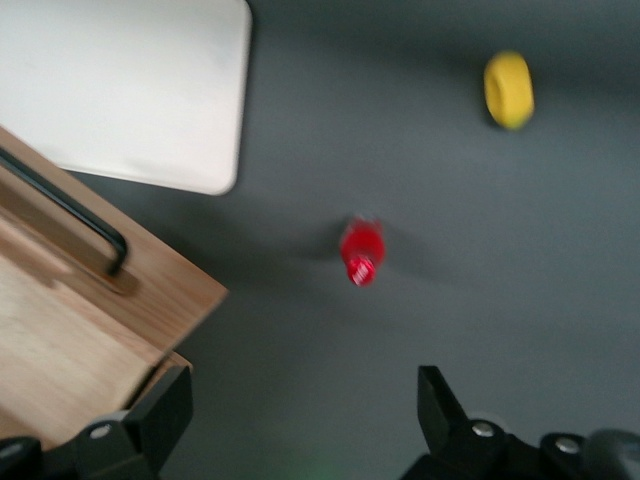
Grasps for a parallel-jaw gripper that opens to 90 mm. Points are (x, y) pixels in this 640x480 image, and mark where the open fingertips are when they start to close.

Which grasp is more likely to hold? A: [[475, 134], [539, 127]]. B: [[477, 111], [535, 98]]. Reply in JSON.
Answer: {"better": "B", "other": "slips"}

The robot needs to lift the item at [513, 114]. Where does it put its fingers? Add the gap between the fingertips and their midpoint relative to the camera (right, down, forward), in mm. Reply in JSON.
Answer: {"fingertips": [[474, 86], [532, 80]], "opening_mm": 73, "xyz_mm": [229, -201, 490]}

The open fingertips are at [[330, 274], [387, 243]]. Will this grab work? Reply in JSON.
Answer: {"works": true}

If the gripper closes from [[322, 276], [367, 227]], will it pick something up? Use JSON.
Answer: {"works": false, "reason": "slips"}

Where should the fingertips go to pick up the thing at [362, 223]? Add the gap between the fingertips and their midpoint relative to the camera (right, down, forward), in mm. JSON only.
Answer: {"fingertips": [[329, 276], [395, 251]], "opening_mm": 79, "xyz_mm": [42, 26, 432]}

